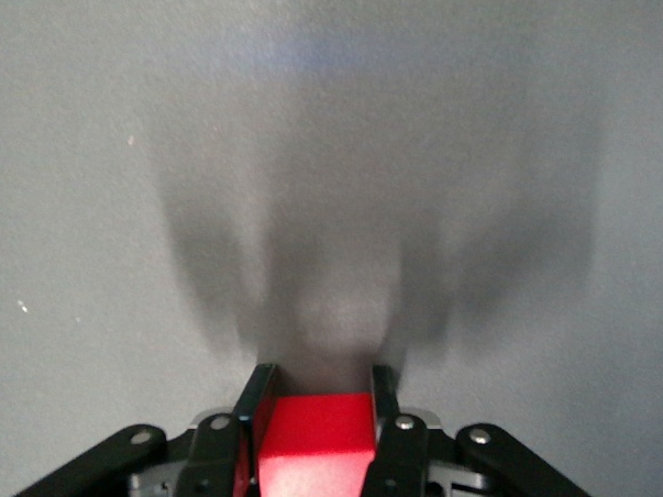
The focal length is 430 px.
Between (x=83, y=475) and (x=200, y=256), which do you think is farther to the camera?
(x=200, y=256)

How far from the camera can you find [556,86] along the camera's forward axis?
0.121 m

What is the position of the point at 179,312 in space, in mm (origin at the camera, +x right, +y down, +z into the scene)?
(-51, 22, 144)

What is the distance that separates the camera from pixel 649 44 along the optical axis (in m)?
0.117

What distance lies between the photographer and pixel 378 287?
0.139m

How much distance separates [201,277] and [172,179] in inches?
1.28

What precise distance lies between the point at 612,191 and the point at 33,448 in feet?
0.724

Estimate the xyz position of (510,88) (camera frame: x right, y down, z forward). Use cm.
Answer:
(5.2, -4.6, 12.1)

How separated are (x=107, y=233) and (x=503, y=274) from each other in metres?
0.128

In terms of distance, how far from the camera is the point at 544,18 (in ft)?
0.380

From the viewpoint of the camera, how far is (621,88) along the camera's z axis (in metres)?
0.120

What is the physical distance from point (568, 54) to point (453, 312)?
0.084 meters

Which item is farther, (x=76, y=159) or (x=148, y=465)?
(x=76, y=159)

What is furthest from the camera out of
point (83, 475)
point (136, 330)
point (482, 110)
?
point (136, 330)

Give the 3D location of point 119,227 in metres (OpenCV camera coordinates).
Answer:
(-0.068, -0.007, 0.137)

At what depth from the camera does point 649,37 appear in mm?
116

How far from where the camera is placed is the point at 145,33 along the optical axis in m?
0.121

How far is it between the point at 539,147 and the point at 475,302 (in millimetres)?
52

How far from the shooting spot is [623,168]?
0.414ft

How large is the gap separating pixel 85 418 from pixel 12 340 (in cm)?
3.7

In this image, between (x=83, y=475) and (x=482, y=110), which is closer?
(x=83, y=475)

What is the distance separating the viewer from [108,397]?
154 millimetres

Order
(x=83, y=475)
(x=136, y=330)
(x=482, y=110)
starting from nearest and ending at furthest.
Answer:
(x=83, y=475) < (x=482, y=110) < (x=136, y=330)
